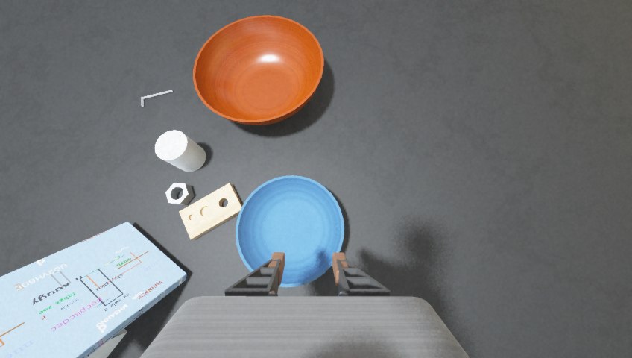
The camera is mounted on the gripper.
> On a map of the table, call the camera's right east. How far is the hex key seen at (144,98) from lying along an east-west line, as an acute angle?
15°
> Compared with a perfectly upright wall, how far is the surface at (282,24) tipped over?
17°
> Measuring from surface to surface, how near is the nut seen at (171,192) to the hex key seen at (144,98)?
15 cm
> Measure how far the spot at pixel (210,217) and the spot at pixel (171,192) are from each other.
6 cm
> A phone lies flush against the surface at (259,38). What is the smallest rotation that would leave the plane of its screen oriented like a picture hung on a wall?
37°
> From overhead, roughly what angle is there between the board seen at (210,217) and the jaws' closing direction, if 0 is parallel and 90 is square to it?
32°
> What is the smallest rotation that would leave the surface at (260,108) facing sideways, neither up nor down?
86°
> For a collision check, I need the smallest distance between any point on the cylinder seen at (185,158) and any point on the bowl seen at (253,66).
4 cm
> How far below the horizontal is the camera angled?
73°
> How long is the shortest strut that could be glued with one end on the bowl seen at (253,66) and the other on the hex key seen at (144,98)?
8 cm
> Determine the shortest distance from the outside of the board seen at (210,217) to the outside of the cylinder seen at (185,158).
4 cm
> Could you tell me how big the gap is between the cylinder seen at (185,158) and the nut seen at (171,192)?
2 cm
